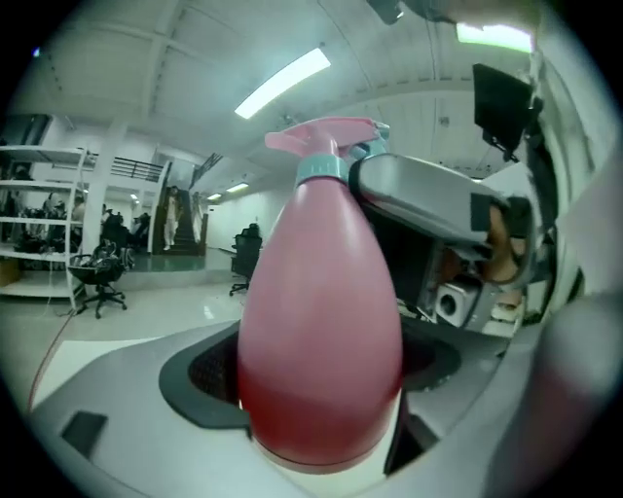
Prompt: Quick one: depth of the spot at (244, 290)? Reply in plain English.
Response: Close to 2.07m.

Prompt: What is the distance between the camera and the spot at (253, 265)? Reply in plain English.
Response: 1.93m from the camera.

Prompt: At what distance from the camera does the spot at (245, 287) appear? Reply in plain English.
Response: The depth is 2.01m.

Prompt: Please give distance of the spot at (244, 290) from the spot at (253, 265). Reply in plain English.
Response: Roughly 0.49m in a straight line.

